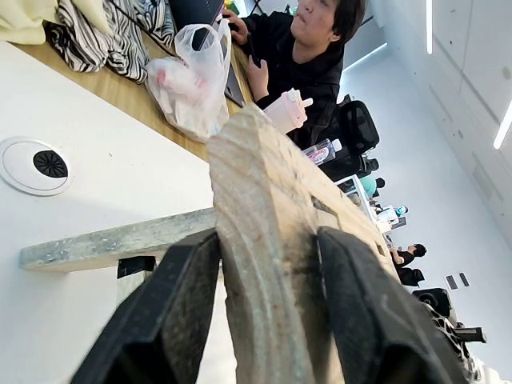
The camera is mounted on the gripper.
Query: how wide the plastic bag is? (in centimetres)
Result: roughly 13.0 centimeters
